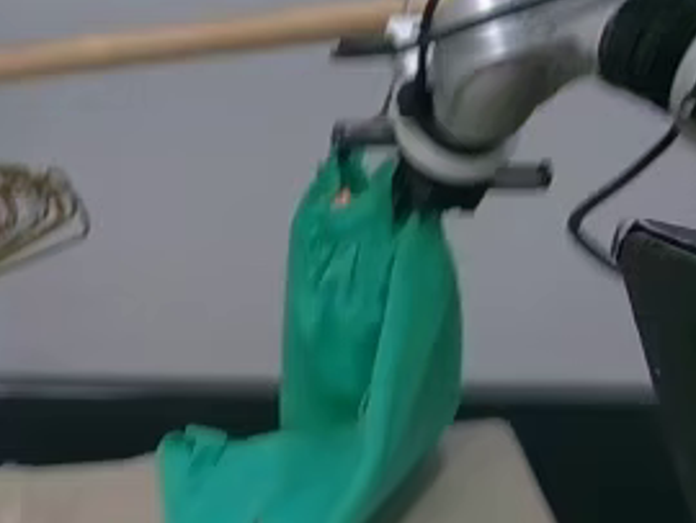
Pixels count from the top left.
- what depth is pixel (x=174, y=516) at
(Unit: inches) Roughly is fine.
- about 26 inches
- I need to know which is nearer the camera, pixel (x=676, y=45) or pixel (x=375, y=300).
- pixel (x=676, y=45)
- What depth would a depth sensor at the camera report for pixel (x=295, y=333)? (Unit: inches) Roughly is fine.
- about 28 inches
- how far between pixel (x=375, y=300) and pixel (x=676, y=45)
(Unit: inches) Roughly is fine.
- about 11 inches
